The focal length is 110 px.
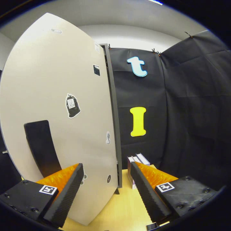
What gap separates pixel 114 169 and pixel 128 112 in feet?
1.963

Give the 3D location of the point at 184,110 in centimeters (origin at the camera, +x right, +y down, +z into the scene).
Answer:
(61.4, -5.4, 78.2)

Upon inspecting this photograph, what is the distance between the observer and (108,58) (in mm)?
386

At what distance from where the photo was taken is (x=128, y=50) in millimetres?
888

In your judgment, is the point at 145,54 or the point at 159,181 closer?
the point at 159,181

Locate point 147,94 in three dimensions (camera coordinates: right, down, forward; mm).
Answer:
(299, -219, 923)

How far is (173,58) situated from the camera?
0.779 meters

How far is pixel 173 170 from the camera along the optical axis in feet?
2.748

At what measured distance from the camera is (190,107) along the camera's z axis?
2.399 feet

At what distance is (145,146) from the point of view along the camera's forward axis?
0.949m

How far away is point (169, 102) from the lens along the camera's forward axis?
923 millimetres

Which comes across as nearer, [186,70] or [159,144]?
[186,70]

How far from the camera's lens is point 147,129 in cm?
94.0

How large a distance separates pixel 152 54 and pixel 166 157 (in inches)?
50.54

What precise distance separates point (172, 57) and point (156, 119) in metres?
0.753

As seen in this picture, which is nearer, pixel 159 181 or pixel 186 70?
pixel 159 181

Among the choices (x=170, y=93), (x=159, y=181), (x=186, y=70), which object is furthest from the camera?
(x=170, y=93)

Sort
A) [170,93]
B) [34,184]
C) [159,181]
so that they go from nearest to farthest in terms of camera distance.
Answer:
1. [34,184]
2. [159,181]
3. [170,93]

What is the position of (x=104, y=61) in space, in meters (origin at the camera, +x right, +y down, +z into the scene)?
(-0.038, -0.260, 0.386)

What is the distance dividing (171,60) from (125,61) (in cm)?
47.4

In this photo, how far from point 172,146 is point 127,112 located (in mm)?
592

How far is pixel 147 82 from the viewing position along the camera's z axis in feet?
3.014

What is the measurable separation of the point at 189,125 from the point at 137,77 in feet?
2.228
